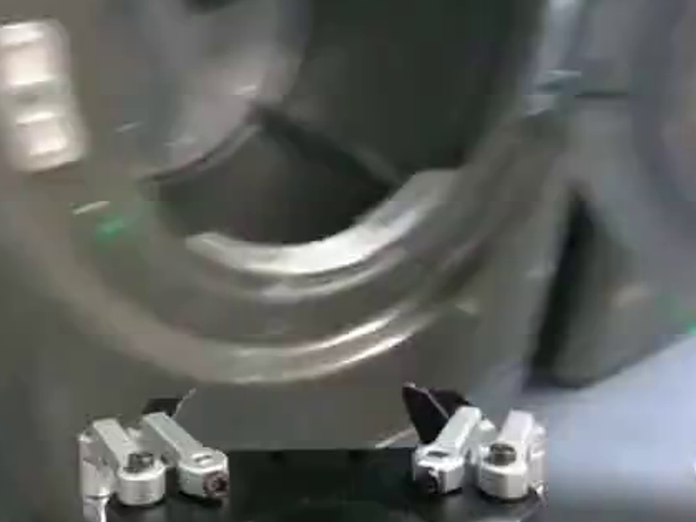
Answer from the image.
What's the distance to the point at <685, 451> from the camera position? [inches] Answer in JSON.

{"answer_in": 28.2}

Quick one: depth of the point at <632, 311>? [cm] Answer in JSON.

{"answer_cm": 77.7}

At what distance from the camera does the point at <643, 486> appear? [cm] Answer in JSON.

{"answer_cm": 67.0}

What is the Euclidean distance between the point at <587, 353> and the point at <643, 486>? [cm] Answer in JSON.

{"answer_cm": 17.7}

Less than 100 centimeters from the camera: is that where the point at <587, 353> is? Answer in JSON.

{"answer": true}

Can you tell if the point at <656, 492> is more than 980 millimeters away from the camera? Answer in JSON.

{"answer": false}

